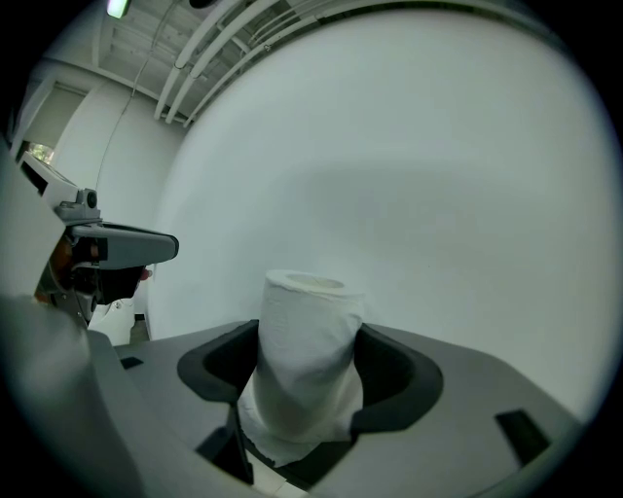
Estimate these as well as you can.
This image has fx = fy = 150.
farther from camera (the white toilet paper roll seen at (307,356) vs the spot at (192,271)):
The spot at (192,271).
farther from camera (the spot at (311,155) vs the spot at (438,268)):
The spot at (311,155).
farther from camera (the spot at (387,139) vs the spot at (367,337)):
The spot at (387,139).
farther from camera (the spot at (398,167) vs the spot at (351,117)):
The spot at (351,117).
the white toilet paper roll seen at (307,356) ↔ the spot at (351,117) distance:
249 mm.
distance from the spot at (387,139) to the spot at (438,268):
136 mm.
